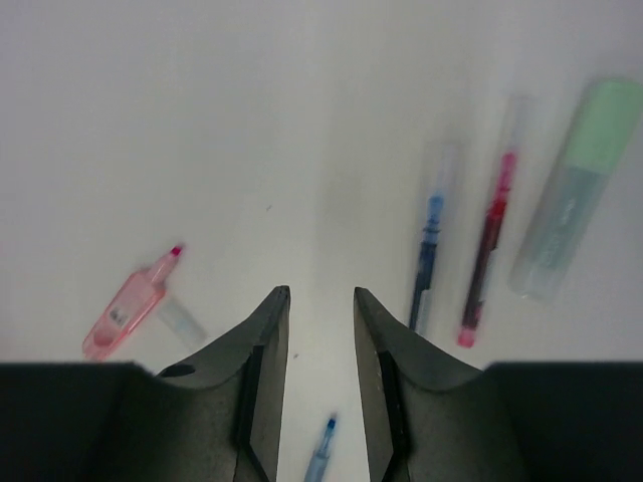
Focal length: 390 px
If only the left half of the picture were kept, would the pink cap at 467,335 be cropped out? yes
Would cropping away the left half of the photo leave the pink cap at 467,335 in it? yes
